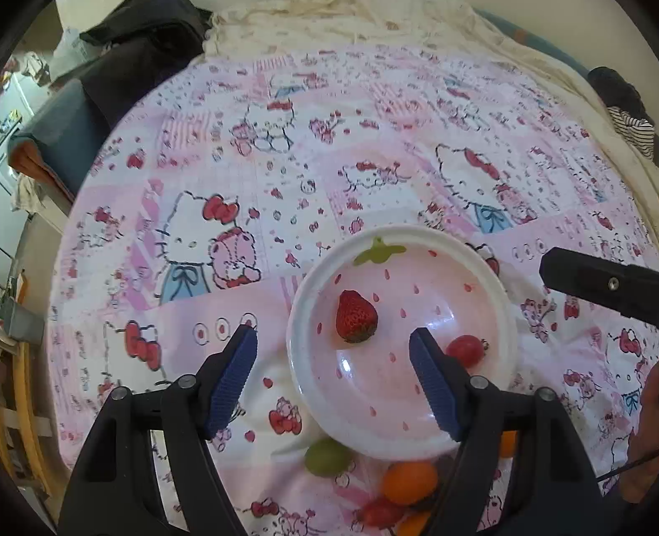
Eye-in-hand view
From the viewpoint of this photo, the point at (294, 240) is 230 millimetres away.
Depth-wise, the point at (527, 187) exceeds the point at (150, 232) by 39 millimetres.
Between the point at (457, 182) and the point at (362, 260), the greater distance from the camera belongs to the point at (457, 182).
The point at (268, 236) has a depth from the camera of 230 millimetres.
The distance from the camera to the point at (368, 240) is 224 millimetres.
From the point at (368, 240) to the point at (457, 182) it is 145 millimetres.
